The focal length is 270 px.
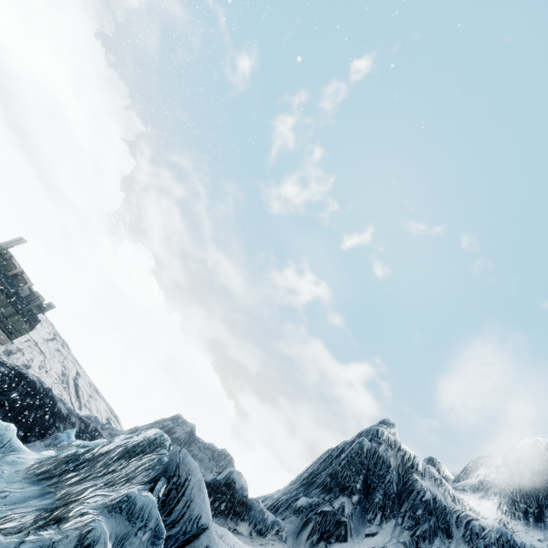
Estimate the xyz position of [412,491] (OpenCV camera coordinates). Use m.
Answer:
(8.90, 14.03, 17.64)

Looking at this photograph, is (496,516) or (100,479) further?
(496,516)

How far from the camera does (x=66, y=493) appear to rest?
177 inches

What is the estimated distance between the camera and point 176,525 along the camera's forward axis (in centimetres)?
445

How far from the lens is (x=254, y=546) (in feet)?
41.7

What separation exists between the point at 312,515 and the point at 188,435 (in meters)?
26.4

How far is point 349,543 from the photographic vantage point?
14062mm

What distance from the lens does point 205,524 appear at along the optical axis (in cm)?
460

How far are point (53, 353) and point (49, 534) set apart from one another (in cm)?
5297

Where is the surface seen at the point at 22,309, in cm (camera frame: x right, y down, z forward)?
(-2509, 355, 2736)

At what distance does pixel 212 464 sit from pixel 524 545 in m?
30.1

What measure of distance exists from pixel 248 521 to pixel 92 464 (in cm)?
1249

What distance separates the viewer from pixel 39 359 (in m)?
36.6

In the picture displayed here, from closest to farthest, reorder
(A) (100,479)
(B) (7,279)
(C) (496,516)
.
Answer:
1. (A) (100,479)
2. (C) (496,516)
3. (B) (7,279)

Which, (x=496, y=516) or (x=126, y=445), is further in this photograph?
(x=496, y=516)

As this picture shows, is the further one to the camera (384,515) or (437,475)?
(437,475)

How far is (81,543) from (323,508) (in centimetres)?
1713

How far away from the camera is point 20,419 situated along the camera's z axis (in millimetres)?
17547

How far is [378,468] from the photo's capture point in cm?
1884

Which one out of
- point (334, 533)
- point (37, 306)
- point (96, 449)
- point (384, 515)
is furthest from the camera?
point (37, 306)

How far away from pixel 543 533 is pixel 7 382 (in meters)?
35.6

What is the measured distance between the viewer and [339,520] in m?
15.1

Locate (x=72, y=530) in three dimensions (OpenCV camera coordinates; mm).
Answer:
(-2300, 2925, 3125)
